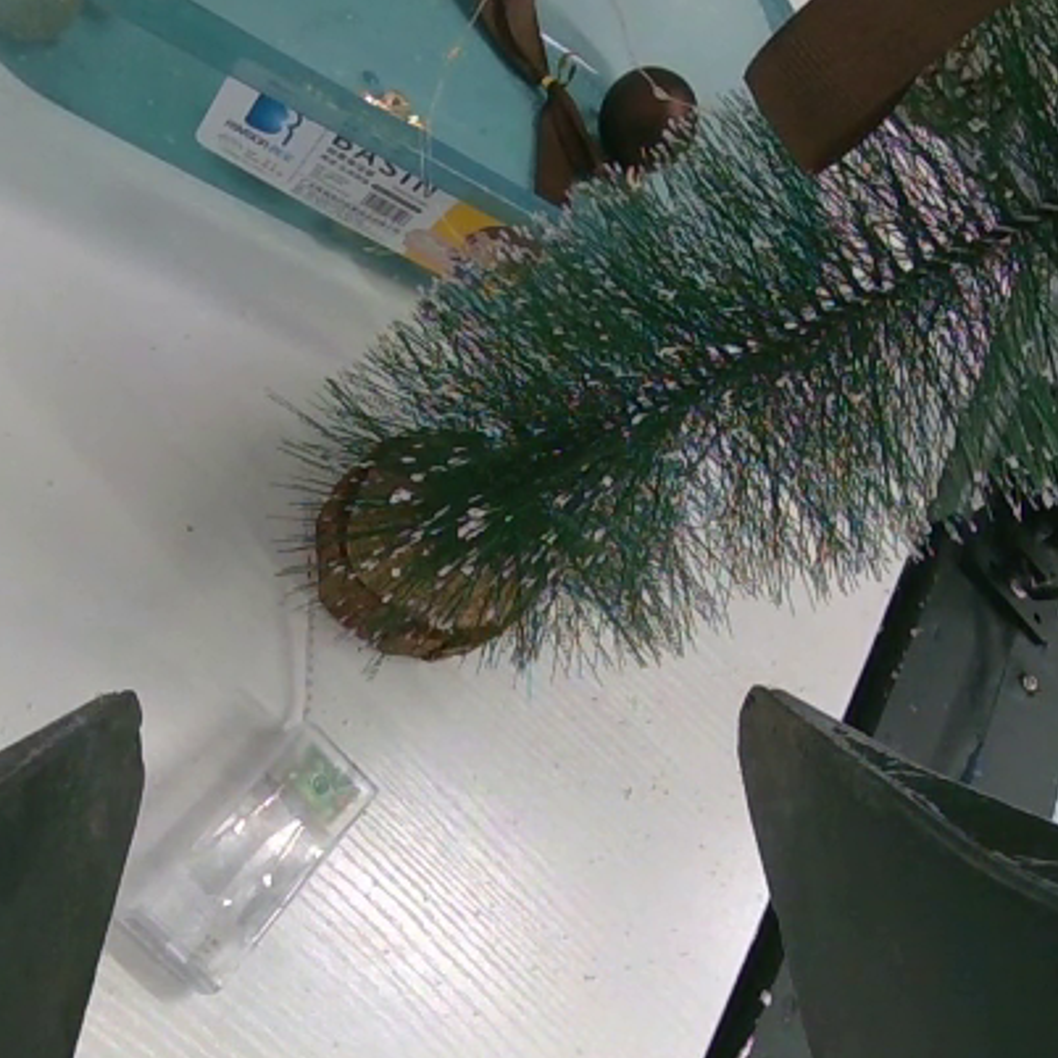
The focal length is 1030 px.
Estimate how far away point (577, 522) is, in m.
0.254
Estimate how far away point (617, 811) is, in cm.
38.1
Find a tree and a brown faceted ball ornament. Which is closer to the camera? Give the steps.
Tree: pixel (701, 398), depth ≈ 23.5 cm
Brown faceted ball ornament: pixel (648, 103), depth ≈ 47.7 cm
Depths: 23.5 < 47.7
Answer: tree
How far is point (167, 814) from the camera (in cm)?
29.7
